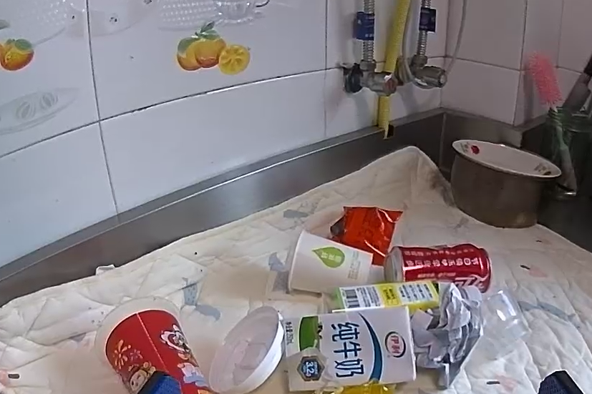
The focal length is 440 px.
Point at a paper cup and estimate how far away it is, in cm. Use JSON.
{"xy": [328, 258], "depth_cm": 47.2}
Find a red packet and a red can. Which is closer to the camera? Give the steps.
Red packet: pixel (367, 226), depth ≈ 58.3 cm
Red can: pixel (439, 265), depth ≈ 46.7 cm
Compare the depths: 46.7 < 58.3
Answer: red can
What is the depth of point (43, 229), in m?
0.367
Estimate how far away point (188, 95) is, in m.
0.451
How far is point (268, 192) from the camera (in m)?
0.566
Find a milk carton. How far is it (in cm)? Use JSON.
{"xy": [353, 351], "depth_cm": 35.9}
